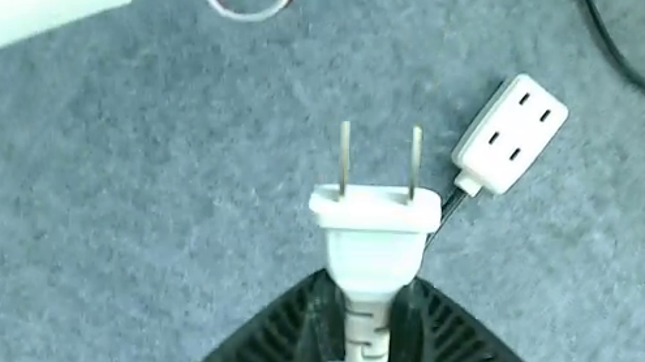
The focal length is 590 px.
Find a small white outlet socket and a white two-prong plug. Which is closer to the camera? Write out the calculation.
Small white outlet socket: pixel (510, 130), depth: about 25.4 cm
White two-prong plug: pixel (373, 223), depth: about 12.2 cm
Compare the depths: 12.2 < 25.4
Closer: white two-prong plug
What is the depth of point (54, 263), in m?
0.251
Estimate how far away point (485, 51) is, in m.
0.268
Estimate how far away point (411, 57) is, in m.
0.263
